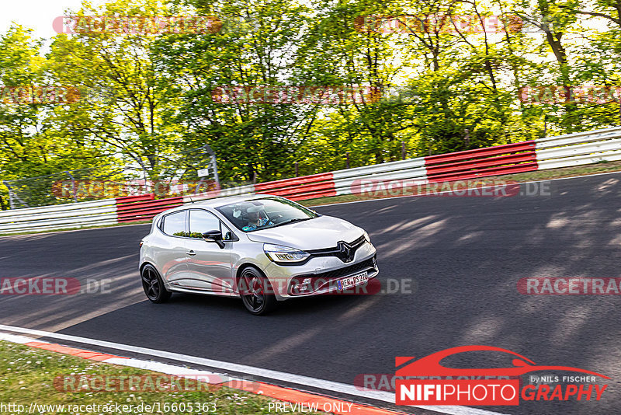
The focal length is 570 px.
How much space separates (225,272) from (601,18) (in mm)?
19989

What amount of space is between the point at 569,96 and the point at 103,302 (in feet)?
58.3

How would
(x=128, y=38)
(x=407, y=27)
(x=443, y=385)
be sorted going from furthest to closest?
(x=128, y=38), (x=407, y=27), (x=443, y=385)

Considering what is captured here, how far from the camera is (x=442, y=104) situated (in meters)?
22.2

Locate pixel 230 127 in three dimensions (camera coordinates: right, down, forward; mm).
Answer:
(-3624, -3589, 25766)

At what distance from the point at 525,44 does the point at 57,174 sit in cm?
2199

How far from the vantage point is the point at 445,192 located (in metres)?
15.6

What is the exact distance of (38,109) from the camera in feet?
121

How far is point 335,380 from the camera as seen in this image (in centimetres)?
509

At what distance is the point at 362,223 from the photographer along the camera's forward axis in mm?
13414

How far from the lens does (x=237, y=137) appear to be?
25344mm

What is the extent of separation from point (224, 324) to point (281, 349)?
1.59 meters

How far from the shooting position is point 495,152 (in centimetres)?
1686

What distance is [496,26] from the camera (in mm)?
23188

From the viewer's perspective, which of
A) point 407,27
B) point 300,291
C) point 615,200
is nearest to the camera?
point 300,291

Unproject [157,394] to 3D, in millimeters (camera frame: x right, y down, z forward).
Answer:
(-1315, 1610, 4926)

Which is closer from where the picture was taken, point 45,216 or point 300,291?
point 300,291

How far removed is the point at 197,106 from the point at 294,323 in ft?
66.5

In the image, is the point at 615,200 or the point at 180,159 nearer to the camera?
the point at 615,200

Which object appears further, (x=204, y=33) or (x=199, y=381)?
(x=204, y=33)

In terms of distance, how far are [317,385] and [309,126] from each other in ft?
68.8

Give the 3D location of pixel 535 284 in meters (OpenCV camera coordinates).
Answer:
(2.74, 0.93, 6.97)

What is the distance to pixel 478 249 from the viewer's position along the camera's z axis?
359 inches
